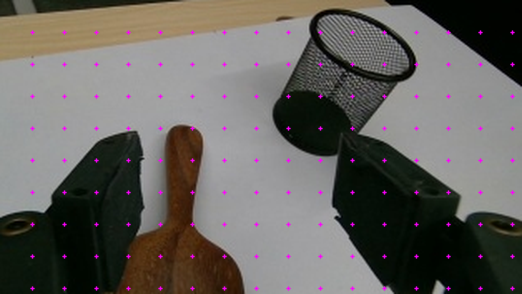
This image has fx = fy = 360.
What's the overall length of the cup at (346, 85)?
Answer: 5.0 in
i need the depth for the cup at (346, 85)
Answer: 10.8 in
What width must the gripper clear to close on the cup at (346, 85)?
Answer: 3.0 in
